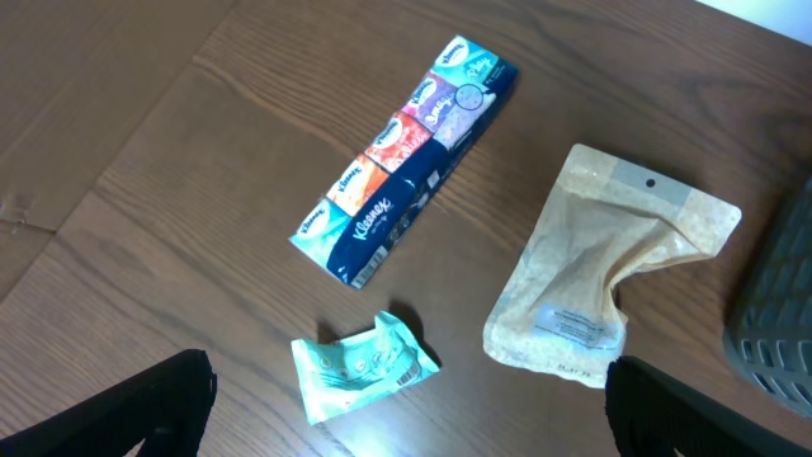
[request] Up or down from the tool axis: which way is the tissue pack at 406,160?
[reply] down
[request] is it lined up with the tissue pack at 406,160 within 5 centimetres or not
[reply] yes
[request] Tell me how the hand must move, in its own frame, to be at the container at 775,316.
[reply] right: 27.6 centimetres, then down: 12.1 centimetres, then forward: 17.6 centimetres
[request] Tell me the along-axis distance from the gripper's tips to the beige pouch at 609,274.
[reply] roughly 22.7 centimetres
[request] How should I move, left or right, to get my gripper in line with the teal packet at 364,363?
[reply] left
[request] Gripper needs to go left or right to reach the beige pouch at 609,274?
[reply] right
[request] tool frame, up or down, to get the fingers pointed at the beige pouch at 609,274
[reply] down
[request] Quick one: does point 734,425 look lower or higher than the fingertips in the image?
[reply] lower
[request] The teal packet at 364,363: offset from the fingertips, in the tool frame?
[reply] left: 4.0 centimetres, then down: 20.4 centimetres, then forward: 21.4 centimetres
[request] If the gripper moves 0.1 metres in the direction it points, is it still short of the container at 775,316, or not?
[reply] yes
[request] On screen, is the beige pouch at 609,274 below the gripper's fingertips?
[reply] no
